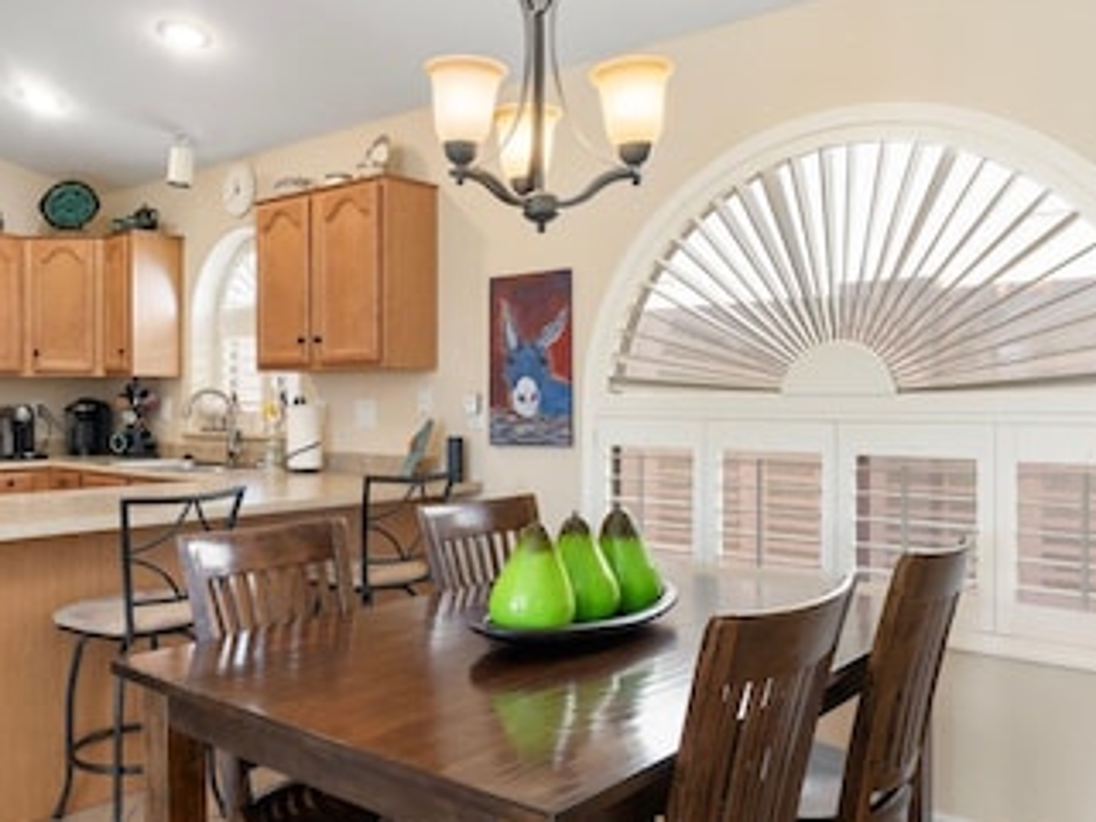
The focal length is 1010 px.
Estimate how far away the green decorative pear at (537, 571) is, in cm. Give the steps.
Edge pixels: (531, 524), (531, 632)
True size ≈ 20.1 cm
Apparent size = 632 − 524 = 108 px
Depth = focal length × true size / apparent size = 1010 × 20.1 / 108 = 188.0 cm
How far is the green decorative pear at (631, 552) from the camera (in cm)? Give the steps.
Edge pixels: (615, 504), (645, 611)
True size ≈ 22.7 cm
Apparent size = √((645 − 615)² + (611 − 504)²) = 111 px
Depth = focal length × true size / apparent size = 1010 × 22.7 / 111 = 206.5 cm
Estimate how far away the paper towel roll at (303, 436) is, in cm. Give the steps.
Edge pixels: (303, 399), (302, 472)
True size ≈ 33.5 cm
Apparent size = √((303 − 302)² + (472 − 399)²) = 73 px
Depth = focal length × true size / apparent size = 1010 × 33.5 / 73 = 463.5 cm
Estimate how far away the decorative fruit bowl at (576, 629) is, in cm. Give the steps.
Edge pixels: (473, 633), (677, 601)
True size ≈ 38.6 cm
Apparent size = √((677 − 473)² + (633 − 601)²) = 206 px
Depth = focal length × true size / apparent size = 1010 × 38.6 / 206 = 189.3 cm
